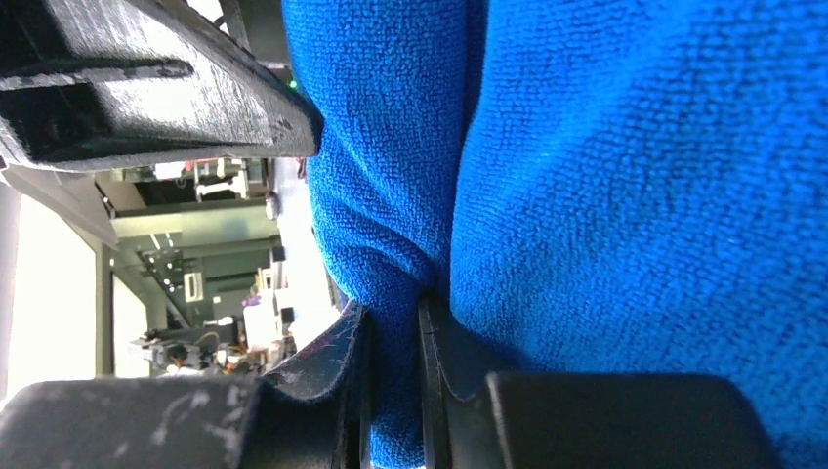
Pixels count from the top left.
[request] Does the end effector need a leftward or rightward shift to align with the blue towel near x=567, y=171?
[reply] right
